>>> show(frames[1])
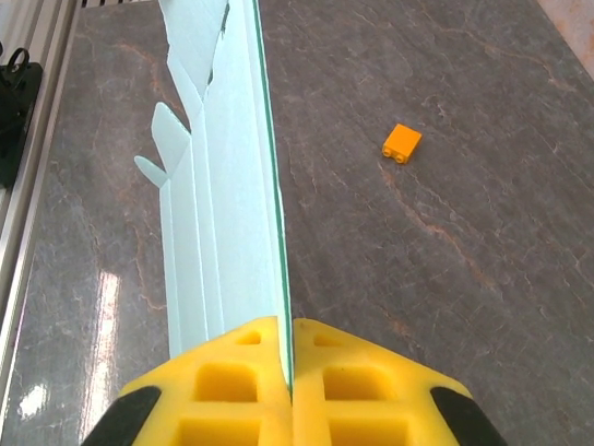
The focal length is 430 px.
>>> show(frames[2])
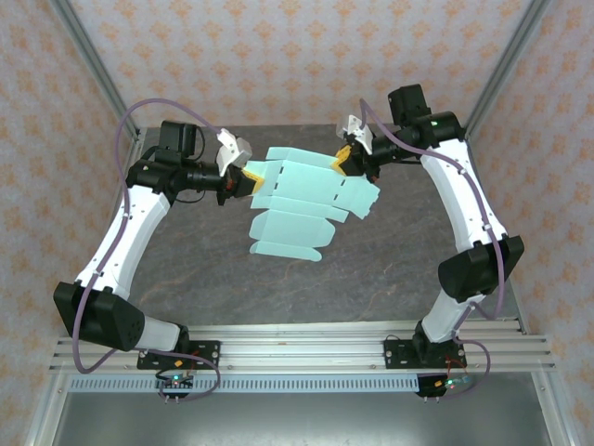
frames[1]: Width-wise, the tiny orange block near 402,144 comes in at 1.4 in.
